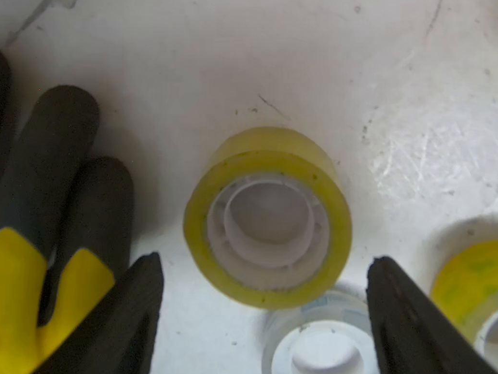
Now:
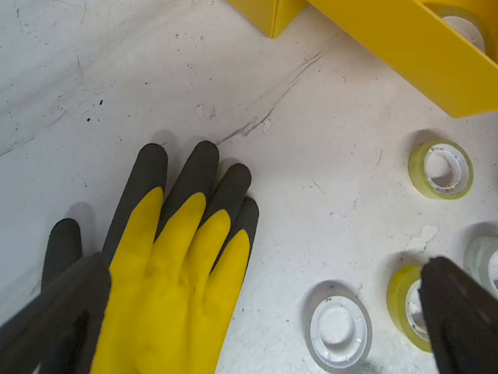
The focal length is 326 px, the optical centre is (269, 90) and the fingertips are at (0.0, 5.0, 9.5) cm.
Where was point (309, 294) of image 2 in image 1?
[268, 309]
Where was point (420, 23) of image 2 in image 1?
out of view
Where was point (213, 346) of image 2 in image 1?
out of view
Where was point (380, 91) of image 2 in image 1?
out of view
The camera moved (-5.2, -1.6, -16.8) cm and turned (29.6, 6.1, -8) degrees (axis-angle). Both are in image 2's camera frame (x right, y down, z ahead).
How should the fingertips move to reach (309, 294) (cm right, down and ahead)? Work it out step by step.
Same point in image 1: (268, 309)
Lens distortion: small
Corrected for the turn = (268, 309) rotated by (-29.6, -6.1, 8) degrees = (139, 744)
Disparity in y = 744 − 294 = 450 px
Pixels from centre = 744 − 90 = 654 px
Depth = (focal length × move down − pixels from centre × move ahead) ÷ disparity = (326 × (-1.6) − 654 × (-16.8)) ÷ 450 = (-521.6 − (-10987.2)) ÷ 450 = 10465.6 ÷ 450 = 23.3 cm
Right of the camera ≈ 2.9 cm
Down from the camera ≈ 13.7 cm
From the fingertips = (right, down, depth) − fingertips = (2.9, 13.7, 23.3) − (0.0, 5.0, 9.5) = (2.9, 8.7, 13.8) cm
Between the fingers? no
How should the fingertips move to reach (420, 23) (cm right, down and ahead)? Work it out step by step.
Same point in image 1: out of view, so can't triangulate
Depth ≈ 15.6 cm
Right of the camera ≈ 7.3 cm
Down from the camera ≈ -3.0 cm
From the fingertips = (right, down, depth) − fingertips = (7.3, -3.0, 15.6) − (0.0, 5.0, 9.5) = (7.3, -8.0, 6.1) cm
Between the fingers? no
